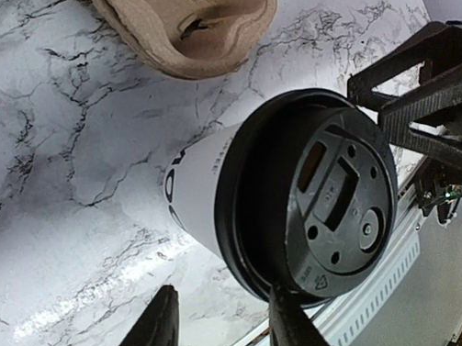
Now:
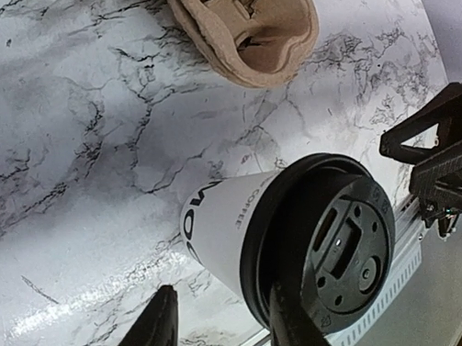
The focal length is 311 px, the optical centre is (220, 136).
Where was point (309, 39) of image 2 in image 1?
[263, 16]
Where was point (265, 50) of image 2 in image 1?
[211, 33]
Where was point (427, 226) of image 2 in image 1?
[425, 214]
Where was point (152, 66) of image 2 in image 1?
[85, 64]
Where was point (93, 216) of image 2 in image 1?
[32, 234]
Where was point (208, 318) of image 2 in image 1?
hidden
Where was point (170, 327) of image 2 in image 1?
on the gripper
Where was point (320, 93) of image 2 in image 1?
[291, 77]
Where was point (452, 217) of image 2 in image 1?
[452, 202]
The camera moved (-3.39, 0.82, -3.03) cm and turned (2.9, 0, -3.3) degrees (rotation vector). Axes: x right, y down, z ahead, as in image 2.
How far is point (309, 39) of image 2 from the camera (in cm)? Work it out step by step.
Match in image 1: (263, 16)
Lens distortion: too large to triangulate
Depth by eye ≈ 21.0 cm
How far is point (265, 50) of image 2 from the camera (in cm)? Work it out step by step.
Match in image 1: (211, 33)
Lens distortion: small
With the camera's turn undone = (211, 33) rotated by (-2.9, 0, 3.3) degrees = (217, 50)
Parallax in x = 217 - 265 = -48 px
Pixels from centre = 217 - 220 = -3 px
Depth = (focal length · move right - pixels from centre · move ahead) / parallax = (311 · (-3.39) - (-3) · (-3.03)) / (-48) = (-1054.29 - 9.09) / (-48) = -1063.38 / (-48) = 22.2 cm
